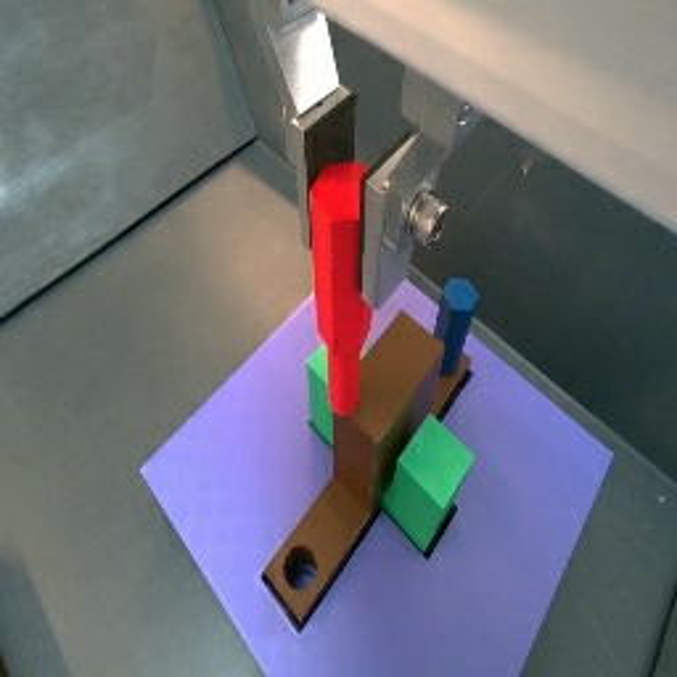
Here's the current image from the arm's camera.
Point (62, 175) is 5.0 cm above the table.
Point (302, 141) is 23.7 cm above the table.
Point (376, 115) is 8.2 cm above the table.
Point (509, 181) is 9.8 cm above the table.
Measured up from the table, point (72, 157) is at 5.5 cm.
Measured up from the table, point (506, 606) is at 5.4 cm.
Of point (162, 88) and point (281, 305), point (162, 88) is higher.
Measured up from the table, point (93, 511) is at 0.0 cm.
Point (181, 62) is 7.1 cm above the table.
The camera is 31.4 cm above the table.
